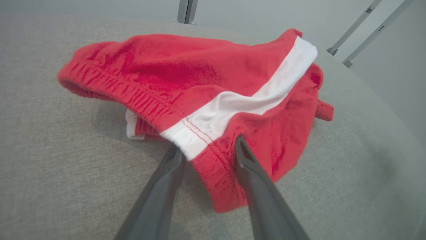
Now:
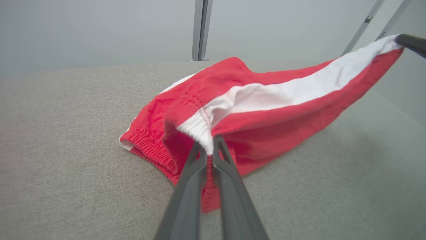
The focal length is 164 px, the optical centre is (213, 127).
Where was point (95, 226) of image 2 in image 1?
out of view
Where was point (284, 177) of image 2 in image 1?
[296, 205]
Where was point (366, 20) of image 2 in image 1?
[367, 10]
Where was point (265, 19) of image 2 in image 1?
out of view
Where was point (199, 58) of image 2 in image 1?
[186, 21]
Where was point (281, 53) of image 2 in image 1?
[279, 31]
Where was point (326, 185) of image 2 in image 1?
[340, 213]
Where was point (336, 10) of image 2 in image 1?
out of view
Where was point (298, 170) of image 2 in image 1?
[311, 194]
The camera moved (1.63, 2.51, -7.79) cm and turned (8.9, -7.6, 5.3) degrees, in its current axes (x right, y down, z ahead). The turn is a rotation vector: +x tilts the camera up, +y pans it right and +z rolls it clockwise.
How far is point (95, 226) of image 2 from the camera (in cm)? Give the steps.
In image 1: out of view, so can't triangulate
Estimated depth ≈ 14.2 cm
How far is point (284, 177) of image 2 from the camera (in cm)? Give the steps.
In image 1: (296, 205)
Lens distortion: small
Corrected for the turn = (296, 205) rotated by (-8.9, 7.6, -5.3) degrees = (345, 237)
Disparity in x = 345 − 284 = 61 px
Pixels from centre = 345 − 213 = 132 px
Depth = (focal length × move right − pixels from centre × move ahead) ÷ disparity = (164 × 1.63 − 132 × (-7.79)) ÷ 61 = (267.32 − (-1028.28)) ÷ 61 = 1295.6 ÷ 61 = 21.2 cm
